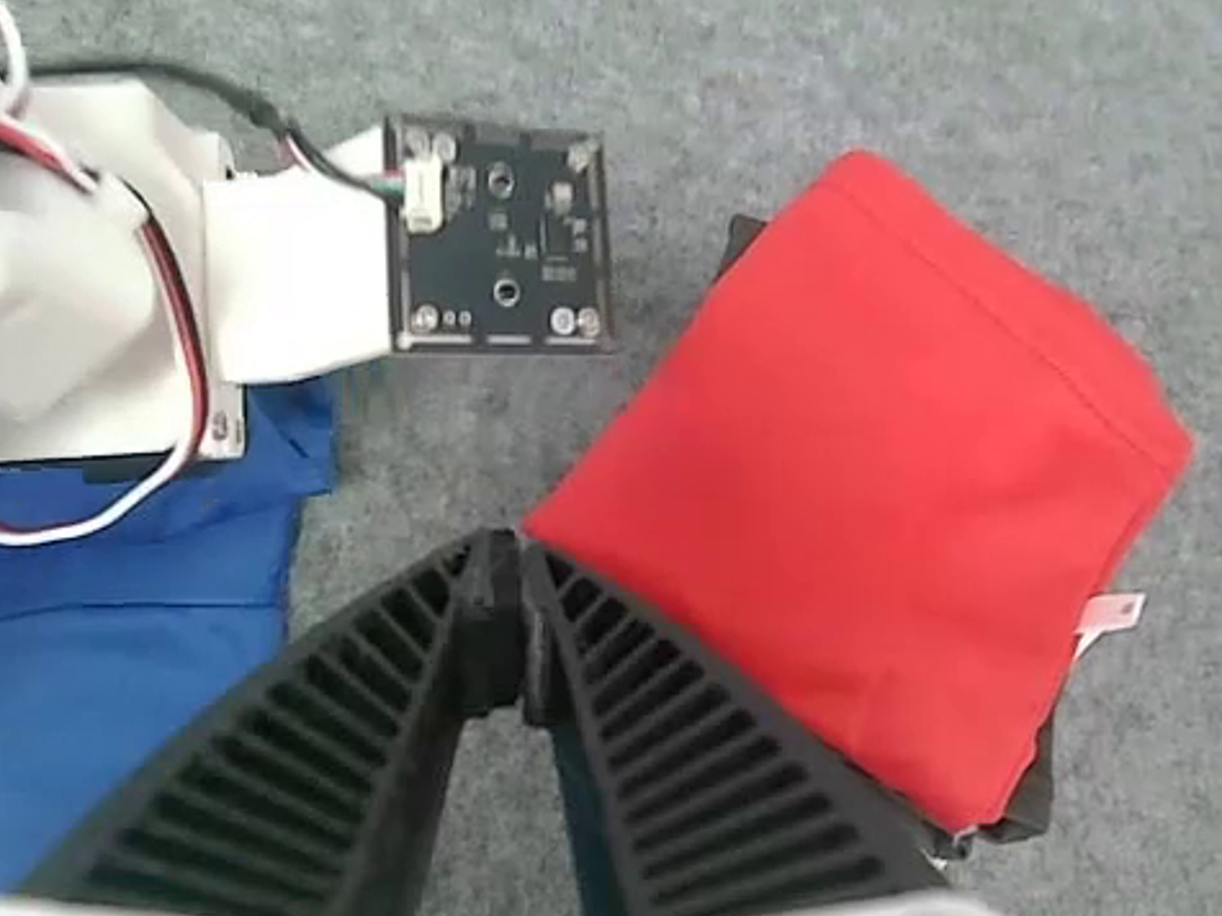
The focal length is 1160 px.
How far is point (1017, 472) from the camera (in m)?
0.337
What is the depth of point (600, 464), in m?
0.315
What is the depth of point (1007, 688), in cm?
30.8
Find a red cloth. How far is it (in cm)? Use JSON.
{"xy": [893, 454], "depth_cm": 33.0}
